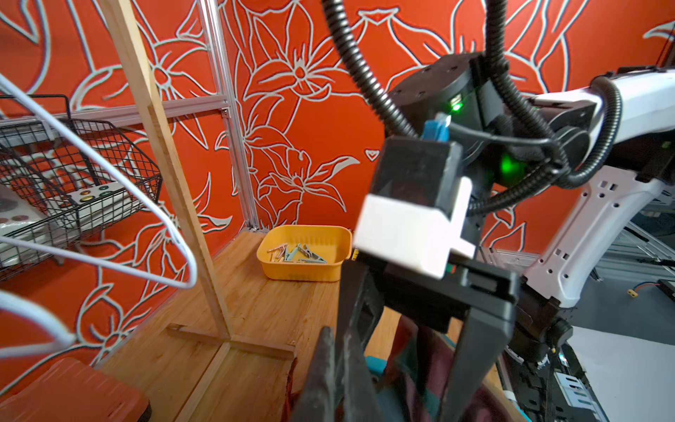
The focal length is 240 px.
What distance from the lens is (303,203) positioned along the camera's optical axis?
32.48 inches

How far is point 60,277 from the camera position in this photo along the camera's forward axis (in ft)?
1.321

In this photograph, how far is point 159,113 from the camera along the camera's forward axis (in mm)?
272

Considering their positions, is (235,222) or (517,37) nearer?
(517,37)

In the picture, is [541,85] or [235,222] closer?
[541,85]

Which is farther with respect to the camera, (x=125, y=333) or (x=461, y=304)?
(x=125, y=333)

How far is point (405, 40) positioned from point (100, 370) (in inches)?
34.51

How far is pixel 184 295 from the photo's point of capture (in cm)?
57.7

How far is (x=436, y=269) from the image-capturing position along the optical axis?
0.084 metres

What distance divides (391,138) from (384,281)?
0.110 m

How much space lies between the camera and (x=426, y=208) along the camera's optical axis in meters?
0.081

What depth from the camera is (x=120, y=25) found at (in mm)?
233

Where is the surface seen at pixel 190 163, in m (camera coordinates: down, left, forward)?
(-0.102, 0.403, 0.631)

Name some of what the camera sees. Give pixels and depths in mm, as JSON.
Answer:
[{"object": "clothespins", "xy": [291, 254], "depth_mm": 693}]

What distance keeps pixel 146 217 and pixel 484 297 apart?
0.660 metres

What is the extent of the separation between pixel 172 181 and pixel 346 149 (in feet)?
1.569

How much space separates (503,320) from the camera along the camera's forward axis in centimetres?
12.0

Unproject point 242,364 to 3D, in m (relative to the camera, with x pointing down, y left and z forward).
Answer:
(0.277, 0.183, 0.435)
